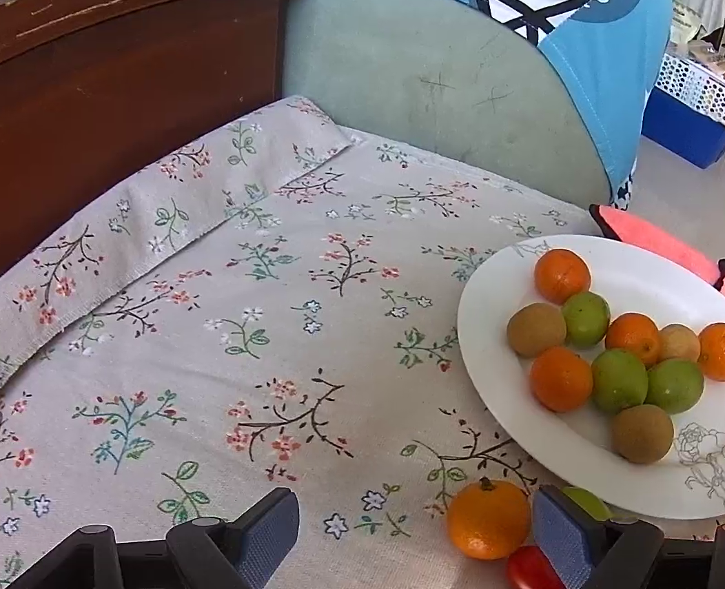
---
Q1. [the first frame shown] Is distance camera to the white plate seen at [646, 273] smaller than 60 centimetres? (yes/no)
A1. Yes

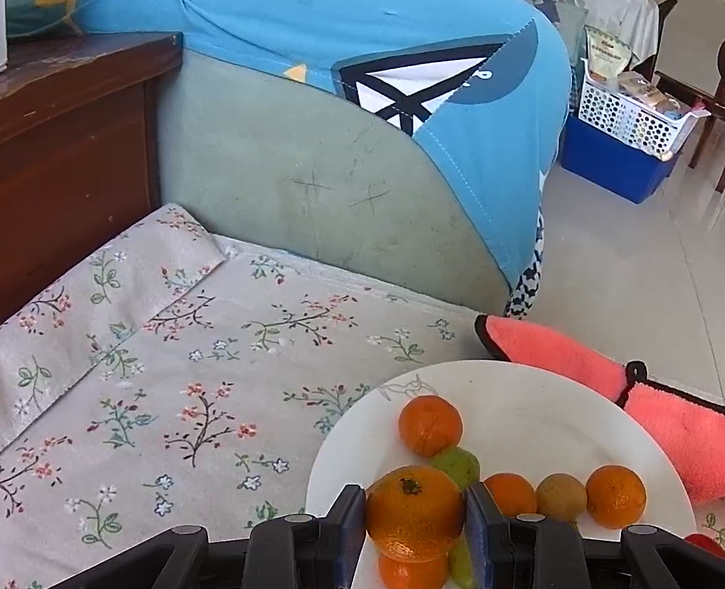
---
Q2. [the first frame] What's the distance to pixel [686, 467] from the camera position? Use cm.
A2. 20 centimetres

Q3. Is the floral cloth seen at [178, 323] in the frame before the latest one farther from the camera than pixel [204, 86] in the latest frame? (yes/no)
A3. No

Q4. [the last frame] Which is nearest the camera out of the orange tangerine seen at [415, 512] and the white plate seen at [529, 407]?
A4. The orange tangerine

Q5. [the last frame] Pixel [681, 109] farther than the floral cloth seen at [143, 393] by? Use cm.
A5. 108 centimetres

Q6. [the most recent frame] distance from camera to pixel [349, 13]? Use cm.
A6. 32 centimetres

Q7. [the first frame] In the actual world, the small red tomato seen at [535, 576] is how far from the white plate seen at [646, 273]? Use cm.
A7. 23 centimetres

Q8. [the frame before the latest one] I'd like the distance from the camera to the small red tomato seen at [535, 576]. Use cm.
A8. 16 centimetres

